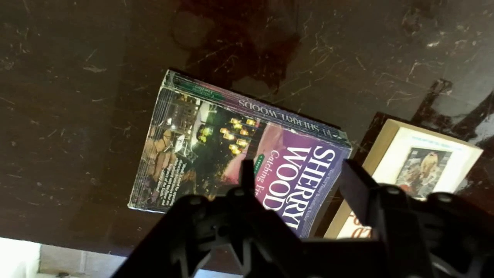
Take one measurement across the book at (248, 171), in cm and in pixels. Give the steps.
Real span ≈ 16.1 cm
Opposite edges: (146, 137), (325, 197)
Apparent span = √((325 − 146)² + (197 − 137)²) = 189 px
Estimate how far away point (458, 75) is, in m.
0.26
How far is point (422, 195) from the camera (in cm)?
29.4
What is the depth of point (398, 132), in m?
0.25
